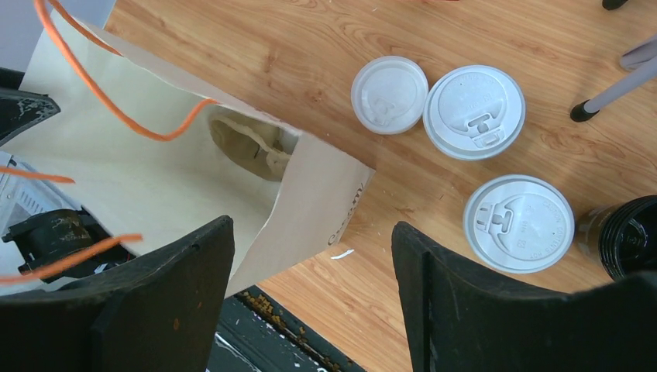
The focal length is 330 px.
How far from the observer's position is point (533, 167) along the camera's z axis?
379 mm

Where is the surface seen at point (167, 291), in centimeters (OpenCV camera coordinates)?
(-4.2, 2.9, 8.8)

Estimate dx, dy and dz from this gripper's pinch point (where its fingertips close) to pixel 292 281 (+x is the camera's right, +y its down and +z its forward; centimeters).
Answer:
(-3.9, 11.7, 31.2)

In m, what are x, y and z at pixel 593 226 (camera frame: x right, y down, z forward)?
(0.250, 0.040, 0.306)

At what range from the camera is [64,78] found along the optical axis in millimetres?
256

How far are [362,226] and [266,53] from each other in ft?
0.929

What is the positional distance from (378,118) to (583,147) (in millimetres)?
229

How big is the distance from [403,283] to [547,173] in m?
0.339

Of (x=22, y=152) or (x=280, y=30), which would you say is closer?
(x=22, y=152)

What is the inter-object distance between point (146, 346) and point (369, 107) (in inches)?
14.67

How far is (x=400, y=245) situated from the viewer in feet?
0.419

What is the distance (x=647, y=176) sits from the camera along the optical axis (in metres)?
0.349

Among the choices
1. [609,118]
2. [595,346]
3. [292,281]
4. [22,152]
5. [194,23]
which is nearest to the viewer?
[595,346]

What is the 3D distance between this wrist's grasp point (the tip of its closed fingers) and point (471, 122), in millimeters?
224

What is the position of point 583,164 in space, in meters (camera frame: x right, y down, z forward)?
(0.286, -0.022, 0.365)

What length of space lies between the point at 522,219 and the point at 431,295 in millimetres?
247

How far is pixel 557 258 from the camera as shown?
0.938 feet

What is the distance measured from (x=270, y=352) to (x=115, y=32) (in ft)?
1.903

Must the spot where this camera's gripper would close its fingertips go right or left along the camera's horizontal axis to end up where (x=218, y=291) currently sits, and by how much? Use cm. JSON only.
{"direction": "left", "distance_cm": 3.5}

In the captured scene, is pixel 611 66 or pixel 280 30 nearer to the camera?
pixel 611 66

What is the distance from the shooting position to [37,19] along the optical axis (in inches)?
21.51

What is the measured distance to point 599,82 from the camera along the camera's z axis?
1.191ft

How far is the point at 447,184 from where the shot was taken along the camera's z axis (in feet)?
1.332

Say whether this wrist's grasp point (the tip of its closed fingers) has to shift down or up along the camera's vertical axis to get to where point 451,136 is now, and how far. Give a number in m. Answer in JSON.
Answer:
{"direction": "up", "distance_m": 0.062}

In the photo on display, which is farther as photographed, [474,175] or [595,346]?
[474,175]

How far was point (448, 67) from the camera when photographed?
40.9 cm

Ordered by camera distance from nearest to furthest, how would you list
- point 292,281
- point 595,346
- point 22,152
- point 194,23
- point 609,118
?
1. point 595,346
2. point 22,152
3. point 609,118
4. point 292,281
5. point 194,23
